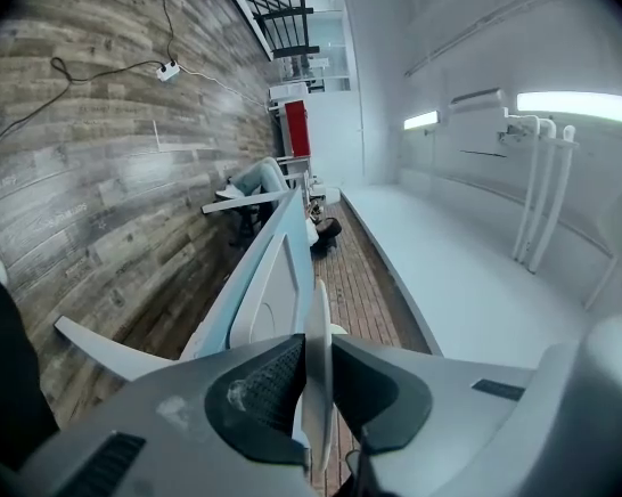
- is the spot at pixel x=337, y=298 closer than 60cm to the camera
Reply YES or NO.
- NO
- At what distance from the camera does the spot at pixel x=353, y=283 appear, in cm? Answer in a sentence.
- The depth of the spot at pixel x=353, y=283 is 143.1cm.
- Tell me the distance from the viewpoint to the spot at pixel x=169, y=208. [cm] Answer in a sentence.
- Looking through the camera, the spot at pixel x=169, y=208 is about 84.6cm away.
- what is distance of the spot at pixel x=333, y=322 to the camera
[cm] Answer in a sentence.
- From the viewpoint of this photo, the spot at pixel x=333, y=322 is 111.6cm away.
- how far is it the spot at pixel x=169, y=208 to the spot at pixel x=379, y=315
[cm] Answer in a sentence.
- The distance separating the spot at pixel x=169, y=208 and the spot at pixel x=379, y=315 is roughly 153.1cm.
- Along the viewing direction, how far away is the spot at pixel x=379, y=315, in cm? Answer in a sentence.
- The spot at pixel x=379, y=315 appears at a camera distance of 111.3cm.
